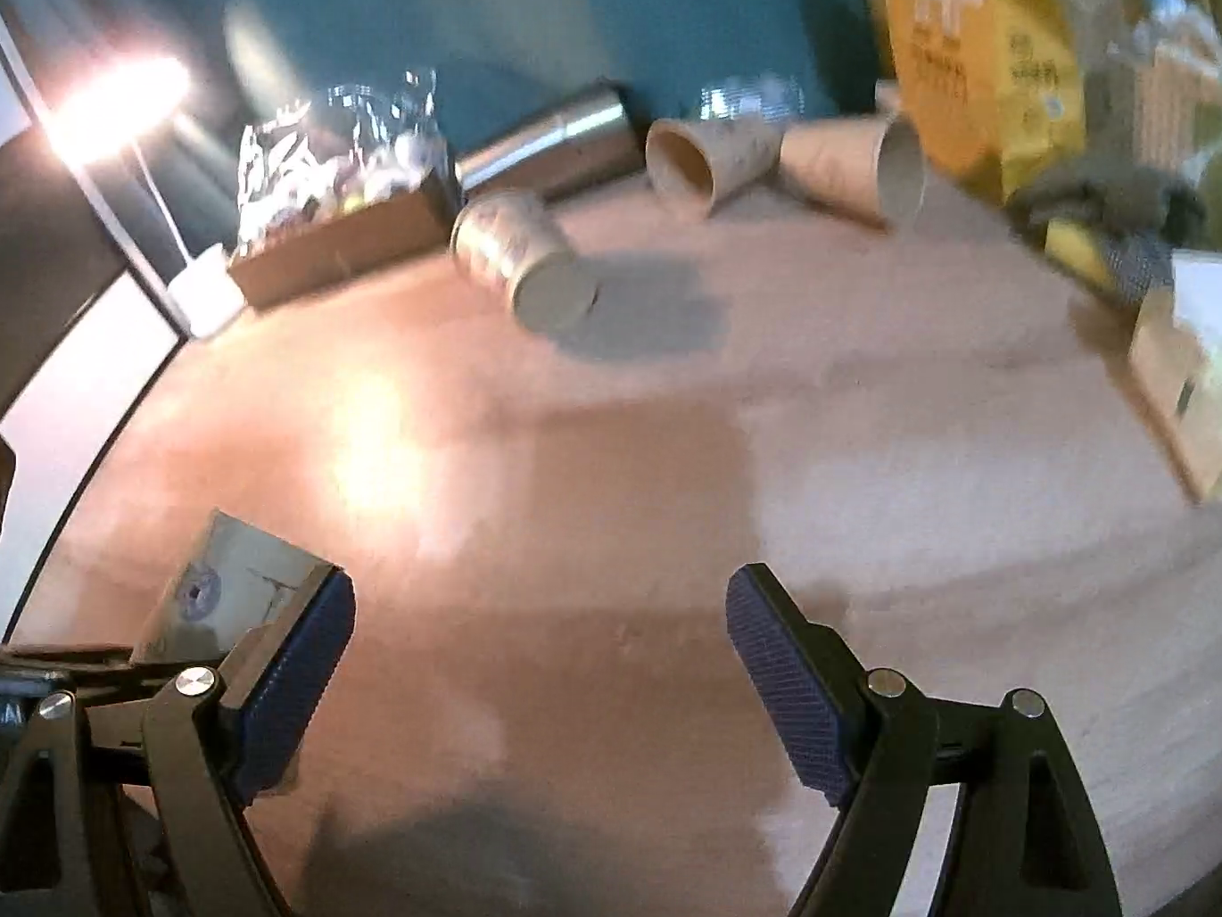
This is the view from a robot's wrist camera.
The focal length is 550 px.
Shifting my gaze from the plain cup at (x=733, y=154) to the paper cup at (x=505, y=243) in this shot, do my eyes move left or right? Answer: left
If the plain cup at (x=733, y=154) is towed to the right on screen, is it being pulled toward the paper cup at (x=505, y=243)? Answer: no
